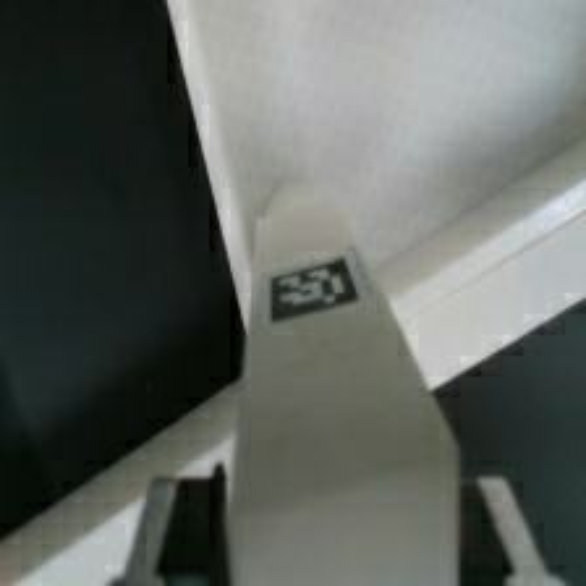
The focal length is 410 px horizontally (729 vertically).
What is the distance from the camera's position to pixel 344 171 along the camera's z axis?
18.2 centimetres

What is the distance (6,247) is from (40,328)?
0.024 m

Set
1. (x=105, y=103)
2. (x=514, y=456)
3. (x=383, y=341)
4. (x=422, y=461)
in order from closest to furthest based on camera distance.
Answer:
(x=422, y=461) < (x=383, y=341) < (x=105, y=103) < (x=514, y=456)

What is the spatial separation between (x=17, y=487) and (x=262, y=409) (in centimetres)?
17.8

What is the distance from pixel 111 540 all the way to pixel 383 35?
164 mm

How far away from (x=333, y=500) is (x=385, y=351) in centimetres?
2.5

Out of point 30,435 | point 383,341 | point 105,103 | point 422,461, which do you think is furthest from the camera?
point 30,435

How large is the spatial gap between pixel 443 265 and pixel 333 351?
0.097 m

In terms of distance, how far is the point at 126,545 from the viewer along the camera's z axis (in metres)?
0.172

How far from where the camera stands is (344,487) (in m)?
0.066

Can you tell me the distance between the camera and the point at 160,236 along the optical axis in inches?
7.16

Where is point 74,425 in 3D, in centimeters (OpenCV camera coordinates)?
(-10.4, 3.6, 19.3)

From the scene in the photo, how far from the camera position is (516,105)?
183 mm

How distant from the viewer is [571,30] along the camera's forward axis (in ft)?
0.588

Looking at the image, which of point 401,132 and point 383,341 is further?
point 401,132

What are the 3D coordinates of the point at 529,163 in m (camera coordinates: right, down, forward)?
(0.105, -0.032, 0.188)

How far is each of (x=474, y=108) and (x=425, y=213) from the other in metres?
0.033

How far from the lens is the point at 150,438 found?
198mm

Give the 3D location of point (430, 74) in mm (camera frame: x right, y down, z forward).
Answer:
(57, -52, 178)

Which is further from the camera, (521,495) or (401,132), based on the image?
(521,495)

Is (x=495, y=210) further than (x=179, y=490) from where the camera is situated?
Yes

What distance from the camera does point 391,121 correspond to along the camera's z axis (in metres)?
0.180

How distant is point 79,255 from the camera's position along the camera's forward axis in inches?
7.10
